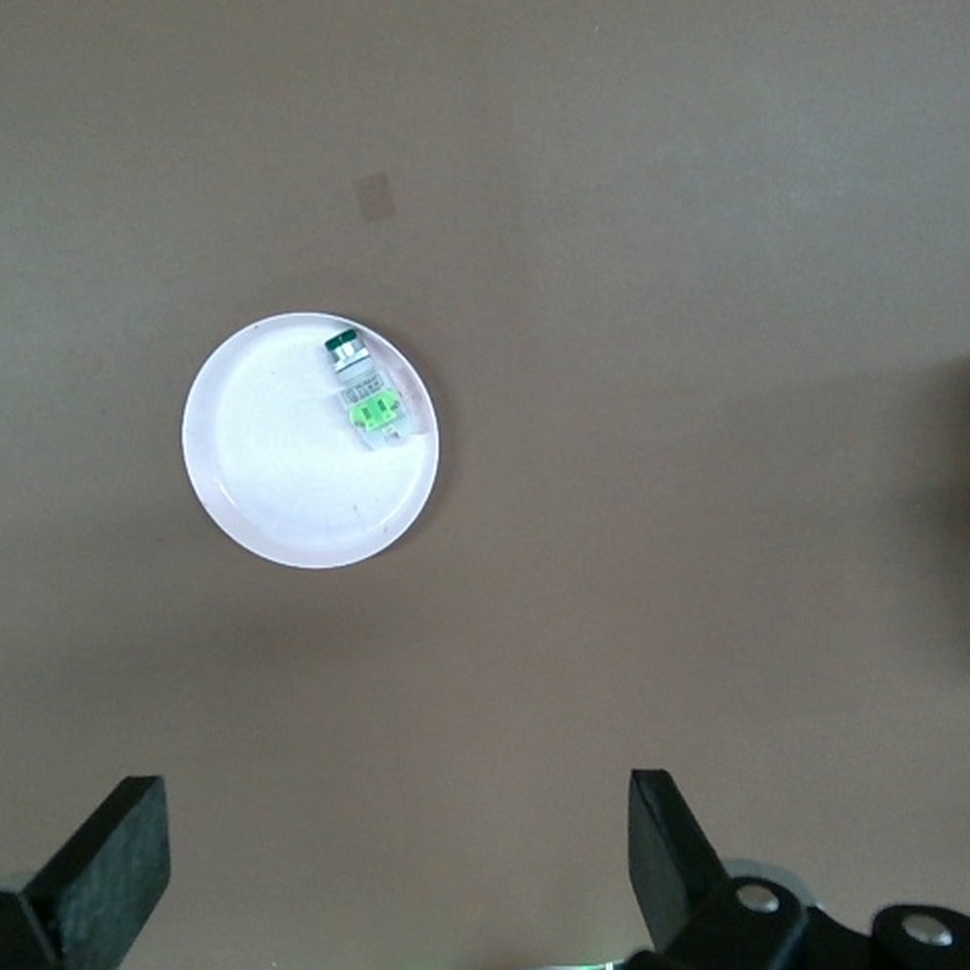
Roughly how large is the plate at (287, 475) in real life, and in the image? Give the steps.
True size ≈ 18.5 cm
Opposite edges: (182, 440), (437, 440)
Apparent size = 437 − 182 = 255 px
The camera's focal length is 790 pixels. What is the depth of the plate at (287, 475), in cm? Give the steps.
Distance = focal length × true size ÷ apparent size = 790 × 18.5 ÷ 255 = 57.3 cm
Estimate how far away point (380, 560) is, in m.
0.595
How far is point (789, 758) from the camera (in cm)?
61.7
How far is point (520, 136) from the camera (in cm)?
52.8
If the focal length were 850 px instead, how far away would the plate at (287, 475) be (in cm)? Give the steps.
Distance = focal length × true size ÷ apparent size = 850 × 18.5 ÷ 255 = 61.7 cm
